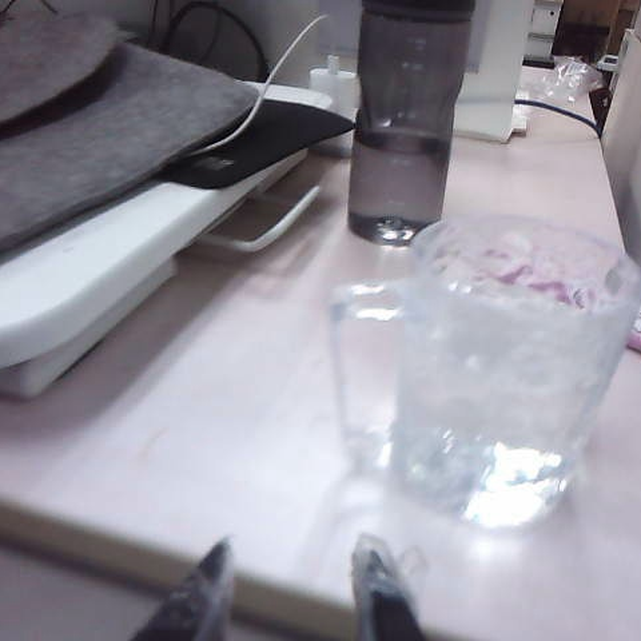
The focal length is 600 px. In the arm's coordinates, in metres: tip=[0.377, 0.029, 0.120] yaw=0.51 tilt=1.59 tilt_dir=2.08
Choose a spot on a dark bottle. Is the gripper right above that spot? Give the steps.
Dark bottle: pixel (413, 43)
Spot straight below the gripper: below the image
Error right in the image ≈ 0.042 m
Error up in the image ≈ 0.334 m
Image right, in the arm's axes = (cos(yaw), sin(yaw)) = (cos(0.51), sin(0.51)) = (0.873, 0.488)
Image up, in the arm's axes = (-sin(yaw), cos(yaw)) = (-0.488, 0.873)
Move = error right × image right + error up × image up = 0.042 × (0.873, 0.488) + 0.334 × (-0.488, 0.873) = (-0.126, 0.312) m
Target = tip + move = (0.377, 0.029) + (-0.126, 0.312) = (0.251, 0.341) m
Length of the move = √((-0.126)² + 0.312²) = 0.336 m
Lined up (within 0.02 m)? 0.336 ≥ 0.02, so no
